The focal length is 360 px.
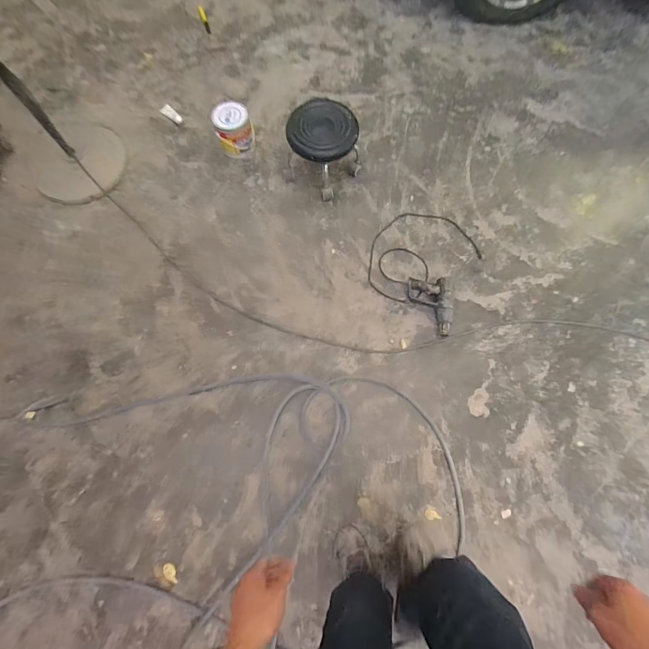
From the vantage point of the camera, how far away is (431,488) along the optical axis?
1236 millimetres

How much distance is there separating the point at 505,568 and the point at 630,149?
1.824 metres

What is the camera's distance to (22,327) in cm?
151.1

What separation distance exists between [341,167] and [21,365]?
1539 millimetres

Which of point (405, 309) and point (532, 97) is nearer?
point (405, 309)

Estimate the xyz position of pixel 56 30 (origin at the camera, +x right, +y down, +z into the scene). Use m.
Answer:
(-1.352, -1.483, 1.797)

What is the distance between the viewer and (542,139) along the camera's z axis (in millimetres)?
1636

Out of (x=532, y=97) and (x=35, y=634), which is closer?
(x=35, y=634)

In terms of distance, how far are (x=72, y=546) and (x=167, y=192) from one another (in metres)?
1.387

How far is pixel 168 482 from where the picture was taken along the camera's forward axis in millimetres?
1244

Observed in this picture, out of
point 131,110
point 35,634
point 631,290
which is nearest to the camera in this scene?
point 35,634

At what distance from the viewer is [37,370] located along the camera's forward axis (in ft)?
4.563

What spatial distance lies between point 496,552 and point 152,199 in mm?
1899

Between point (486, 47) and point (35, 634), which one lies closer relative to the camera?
point (35, 634)

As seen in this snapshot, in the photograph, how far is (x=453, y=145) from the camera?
1.627 m

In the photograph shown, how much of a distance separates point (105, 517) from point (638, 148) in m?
2.627

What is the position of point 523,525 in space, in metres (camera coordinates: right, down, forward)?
(0.668, 0.676, 1.196)

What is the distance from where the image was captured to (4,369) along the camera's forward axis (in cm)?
142.2

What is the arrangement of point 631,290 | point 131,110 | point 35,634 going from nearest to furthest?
point 35,634 → point 631,290 → point 131,110

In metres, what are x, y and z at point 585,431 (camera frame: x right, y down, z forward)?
(0.943, 0.386, 1.285)

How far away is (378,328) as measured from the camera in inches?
55.81

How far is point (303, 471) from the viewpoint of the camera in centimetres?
125.3

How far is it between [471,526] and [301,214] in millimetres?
1349
